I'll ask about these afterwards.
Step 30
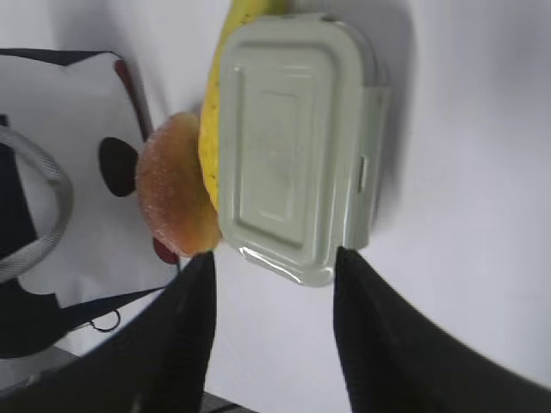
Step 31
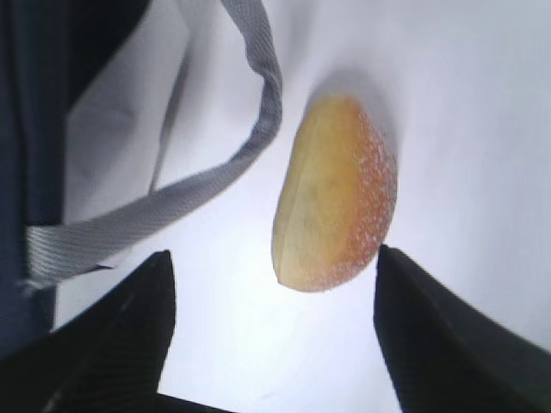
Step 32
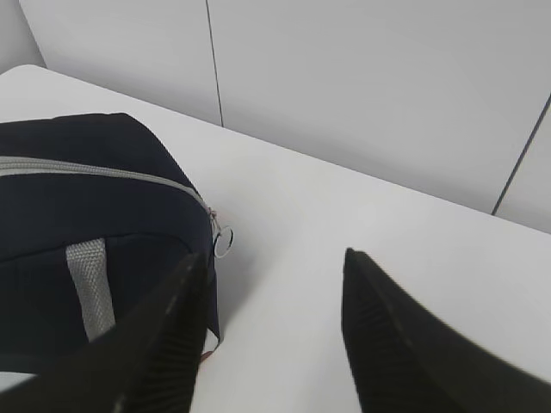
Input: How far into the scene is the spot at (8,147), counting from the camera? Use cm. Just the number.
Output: 27.1
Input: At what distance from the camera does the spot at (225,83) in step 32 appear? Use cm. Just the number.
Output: 62.2
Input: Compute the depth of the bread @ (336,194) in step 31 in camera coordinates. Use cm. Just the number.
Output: 21.4
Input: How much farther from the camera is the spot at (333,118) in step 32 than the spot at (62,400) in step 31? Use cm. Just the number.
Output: 49.8
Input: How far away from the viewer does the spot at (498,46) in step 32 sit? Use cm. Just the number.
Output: 39.8
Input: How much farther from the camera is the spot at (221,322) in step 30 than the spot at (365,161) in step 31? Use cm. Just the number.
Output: 18.3
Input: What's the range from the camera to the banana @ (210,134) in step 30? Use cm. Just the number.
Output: 30.6
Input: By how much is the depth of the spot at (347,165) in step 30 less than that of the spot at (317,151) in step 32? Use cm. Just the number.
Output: 39.8
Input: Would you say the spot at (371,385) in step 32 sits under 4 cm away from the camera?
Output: nope
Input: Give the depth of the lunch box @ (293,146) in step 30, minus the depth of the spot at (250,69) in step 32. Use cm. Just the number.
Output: -35.0
